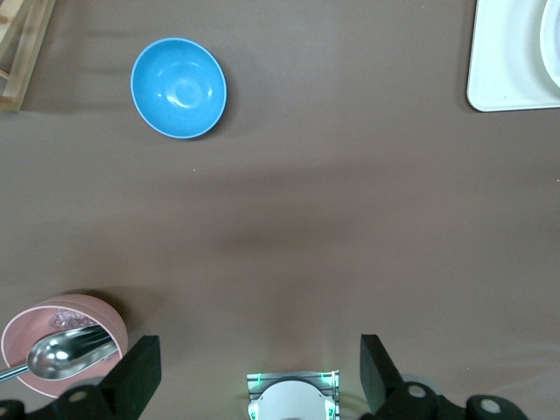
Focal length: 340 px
> I need to know whether the blue bowl at (178, 80) is too wide for fingers that open to 200 mm. Is it?
A: Yes
B: No
B
> To end up at the blue bowl at (178, 80), should the pink bowl at (28, 327) be nudged left or right?
A: left
B: right
B
> On the screen, which way vertically is the pink bowl at (28, 327) from the blue bowl at (178, 80)? Up or down?
A: up
B: down
B
